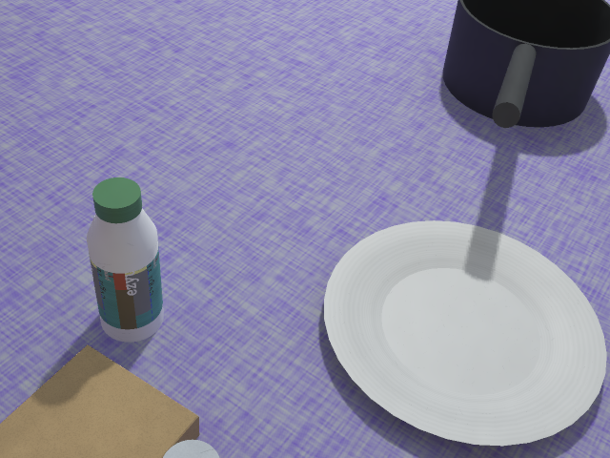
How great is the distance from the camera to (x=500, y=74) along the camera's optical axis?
0.748 m

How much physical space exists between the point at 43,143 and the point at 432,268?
0.380 m

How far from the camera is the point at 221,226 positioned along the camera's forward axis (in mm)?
632

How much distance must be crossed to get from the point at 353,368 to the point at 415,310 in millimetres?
85

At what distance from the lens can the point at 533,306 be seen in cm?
58.8

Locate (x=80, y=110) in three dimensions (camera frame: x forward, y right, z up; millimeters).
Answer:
(734, -225, 119)

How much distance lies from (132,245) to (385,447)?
21.6 cm

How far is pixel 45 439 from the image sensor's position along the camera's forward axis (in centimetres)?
44.9

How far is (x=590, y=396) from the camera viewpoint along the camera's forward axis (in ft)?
1.703

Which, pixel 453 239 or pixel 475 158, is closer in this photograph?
pixel 453 239

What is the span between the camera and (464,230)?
2.079 feet

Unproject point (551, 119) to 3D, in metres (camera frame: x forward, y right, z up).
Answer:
(0.776, 0.261, 0.116)

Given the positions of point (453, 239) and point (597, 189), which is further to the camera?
point (597, 189)

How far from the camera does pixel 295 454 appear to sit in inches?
19.04

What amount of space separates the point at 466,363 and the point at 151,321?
9.24 inches

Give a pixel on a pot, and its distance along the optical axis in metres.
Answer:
(553, 67), 0.727 metres

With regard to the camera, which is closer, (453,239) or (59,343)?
(59,343)

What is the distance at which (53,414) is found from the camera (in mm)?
462
